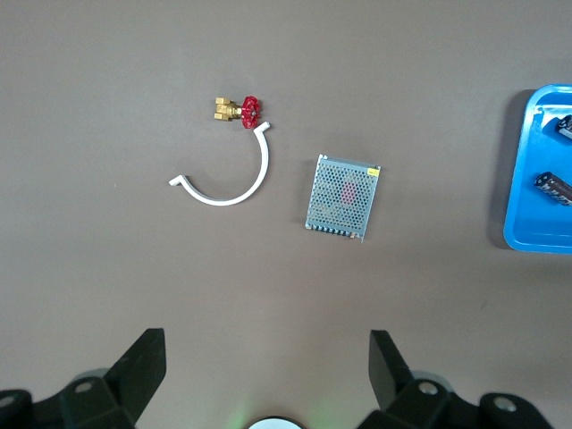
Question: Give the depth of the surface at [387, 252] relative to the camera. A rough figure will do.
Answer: About 0.62 metres

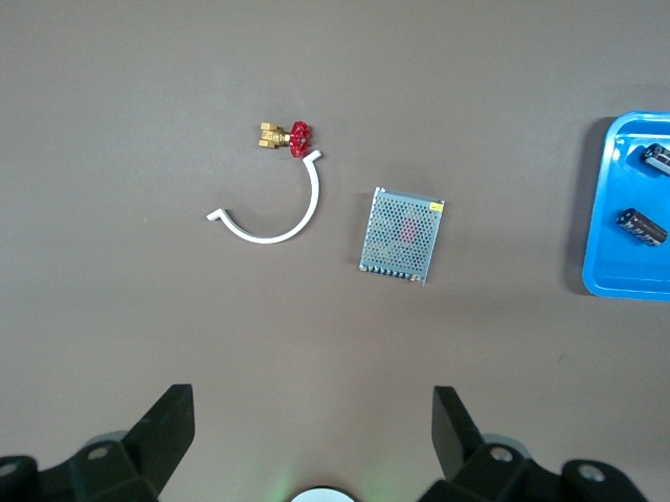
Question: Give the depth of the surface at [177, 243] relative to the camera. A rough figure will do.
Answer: About 0.65 metres

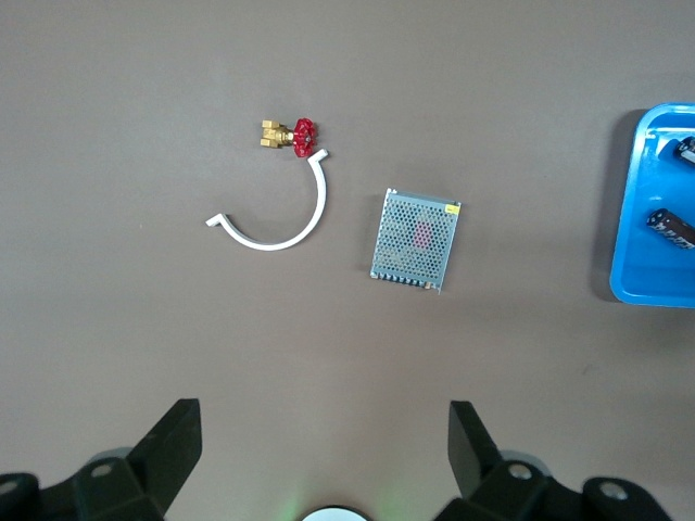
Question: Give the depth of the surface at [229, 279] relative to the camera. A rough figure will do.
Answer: About 0.64 metres

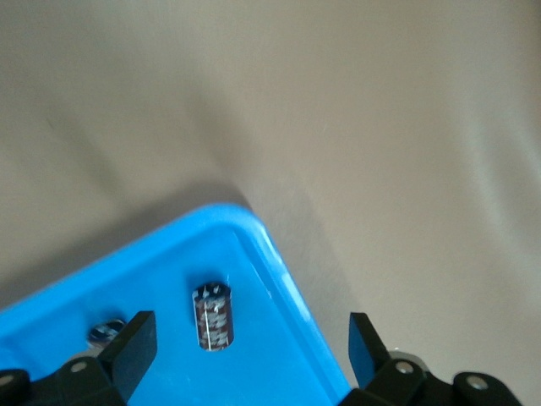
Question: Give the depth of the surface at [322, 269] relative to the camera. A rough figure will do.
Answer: About 0.29 metres

